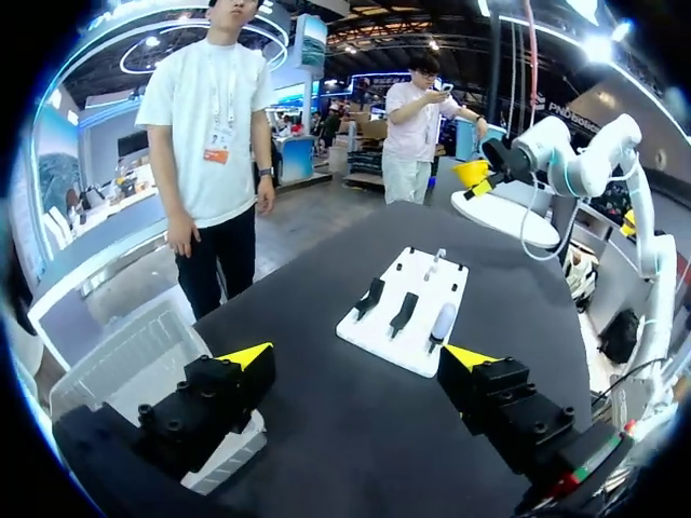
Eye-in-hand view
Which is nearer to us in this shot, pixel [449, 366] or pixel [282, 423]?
pixel [449, 366]
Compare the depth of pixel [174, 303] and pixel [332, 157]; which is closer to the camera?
pixel [174, 303]
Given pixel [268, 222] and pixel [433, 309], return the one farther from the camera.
pixel [268, 222]
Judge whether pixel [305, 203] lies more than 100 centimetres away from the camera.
yes
